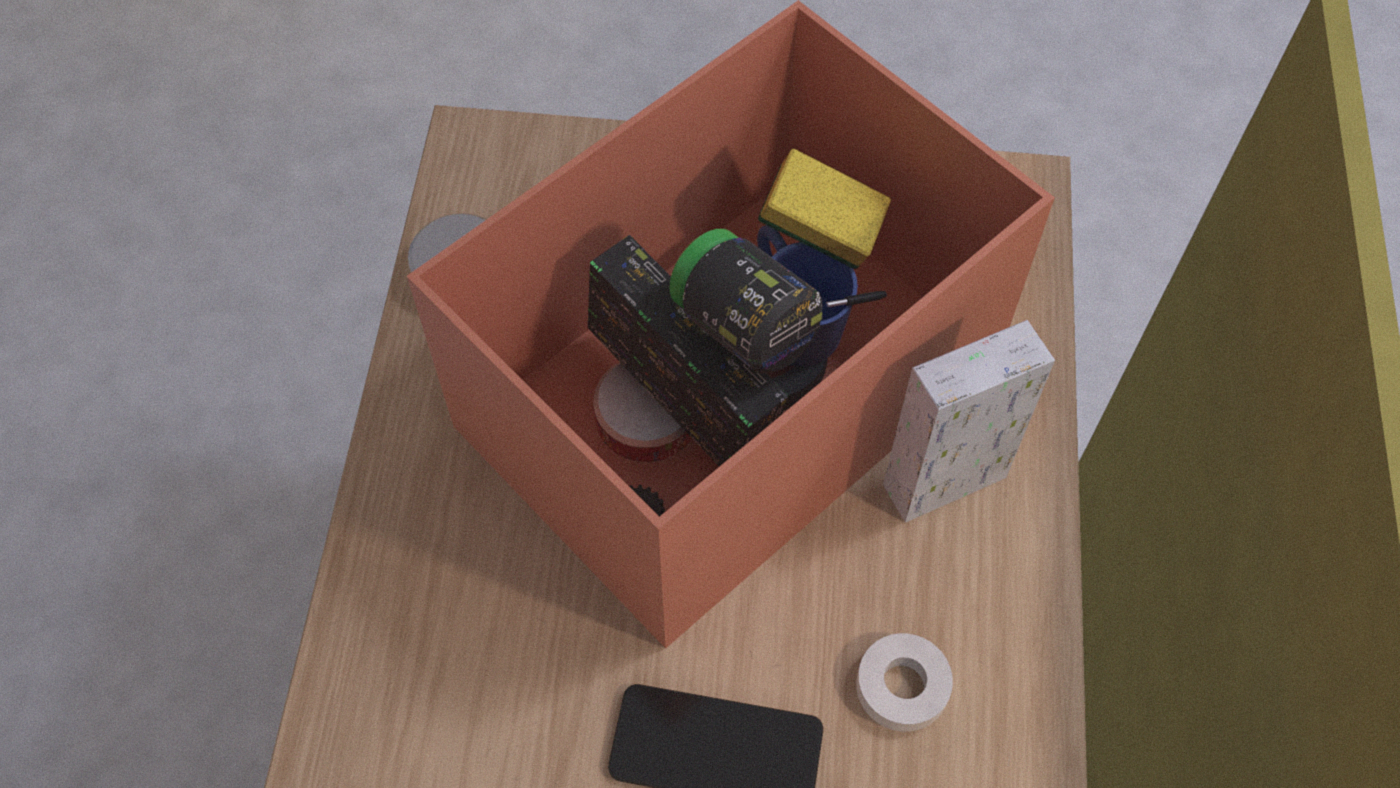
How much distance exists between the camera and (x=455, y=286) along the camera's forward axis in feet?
3.441

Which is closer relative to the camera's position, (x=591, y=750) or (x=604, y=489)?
(x=604, y=489)

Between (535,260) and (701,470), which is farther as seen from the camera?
(701,470)

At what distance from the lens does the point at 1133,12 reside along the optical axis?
2376 millimetres

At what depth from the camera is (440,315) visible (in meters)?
1.003

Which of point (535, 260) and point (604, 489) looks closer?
point (604, 489)

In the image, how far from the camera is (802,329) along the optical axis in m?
1.027

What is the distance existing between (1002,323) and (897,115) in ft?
0.618

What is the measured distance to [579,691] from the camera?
1.089m

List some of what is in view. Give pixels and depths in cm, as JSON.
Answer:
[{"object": "sponge", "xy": [824, 209], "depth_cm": 112.2}, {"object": "jar", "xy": [746, 300], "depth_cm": 100.4}]

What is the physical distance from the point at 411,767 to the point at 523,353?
0.336 m

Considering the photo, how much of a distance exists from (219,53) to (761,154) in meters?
1.398

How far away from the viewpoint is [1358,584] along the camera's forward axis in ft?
3.166

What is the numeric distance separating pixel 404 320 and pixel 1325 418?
0.735 metres

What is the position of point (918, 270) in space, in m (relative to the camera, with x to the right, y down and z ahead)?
(0.185, -0.105, 1.235)

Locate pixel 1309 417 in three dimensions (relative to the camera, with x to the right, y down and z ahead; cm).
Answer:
(45.1, 1.7, 108.0)

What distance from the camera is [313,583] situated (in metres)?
1.887

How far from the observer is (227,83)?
7.551ft
